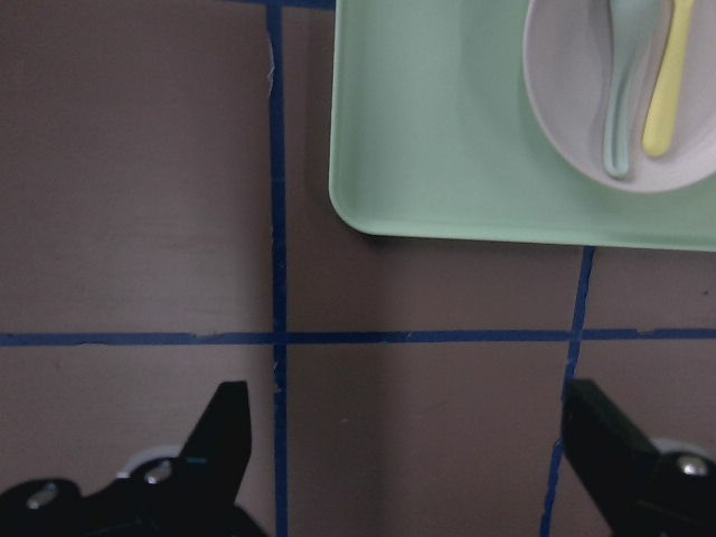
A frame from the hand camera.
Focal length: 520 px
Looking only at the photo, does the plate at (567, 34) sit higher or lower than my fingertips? In the photo, the plate at (567, 34) appears higher than the fingertips.
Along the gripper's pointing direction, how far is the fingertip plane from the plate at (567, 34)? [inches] Roughly 9.2 in.
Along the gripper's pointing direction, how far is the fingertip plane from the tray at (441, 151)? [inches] Roughly 9.1 in.
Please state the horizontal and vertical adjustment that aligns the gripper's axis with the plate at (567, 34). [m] Move the gripper 0.119 m right and 0.152 m up.
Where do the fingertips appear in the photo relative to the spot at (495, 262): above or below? In the photo, the fingertips are below the spot at (495, 262).
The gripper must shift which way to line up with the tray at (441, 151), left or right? I'm going with right.
